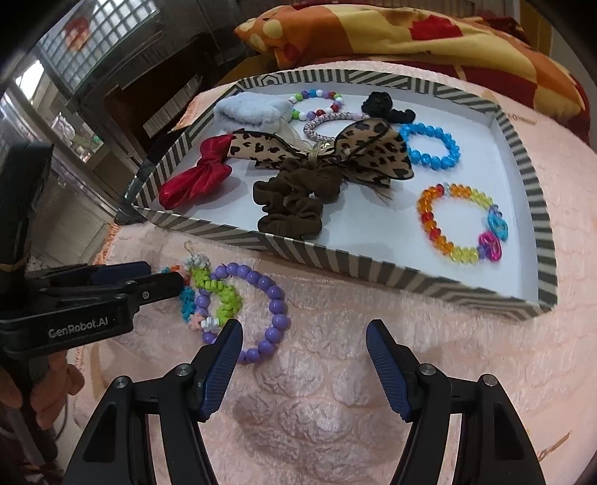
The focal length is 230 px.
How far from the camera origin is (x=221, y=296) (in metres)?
0.15

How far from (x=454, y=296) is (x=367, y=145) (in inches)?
3.93

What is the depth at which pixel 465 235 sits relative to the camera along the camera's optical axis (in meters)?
0.13

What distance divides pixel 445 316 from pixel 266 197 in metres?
0.13

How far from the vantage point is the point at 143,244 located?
18.8 centimetres

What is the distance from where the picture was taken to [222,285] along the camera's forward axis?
149 mm

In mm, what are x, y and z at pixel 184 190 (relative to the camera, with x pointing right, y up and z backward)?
(-97, 62, -168)

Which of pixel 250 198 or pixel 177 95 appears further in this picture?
pixel 177 95

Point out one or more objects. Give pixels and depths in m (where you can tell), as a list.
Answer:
- blue bracelet [433, 146]
- purple bracelet [276, 306]
- rainbow bracelet [459, 224]
- brown scrunchie [291, 209]: 0.142 m
- leopard bow [373, 157]: 0.134 m
- tray [336, 257]: 0.111 m

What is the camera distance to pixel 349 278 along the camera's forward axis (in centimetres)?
13.6

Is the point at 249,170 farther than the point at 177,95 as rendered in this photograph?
No

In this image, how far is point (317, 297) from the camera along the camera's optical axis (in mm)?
137

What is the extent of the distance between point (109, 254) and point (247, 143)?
0.20m

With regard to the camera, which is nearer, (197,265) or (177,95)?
(197,265)

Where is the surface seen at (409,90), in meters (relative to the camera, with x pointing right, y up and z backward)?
(0.119, 0.191, -0.178)

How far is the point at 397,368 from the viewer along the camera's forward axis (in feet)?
0.25

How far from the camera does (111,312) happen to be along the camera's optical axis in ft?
0.26

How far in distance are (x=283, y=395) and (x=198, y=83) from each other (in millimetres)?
669
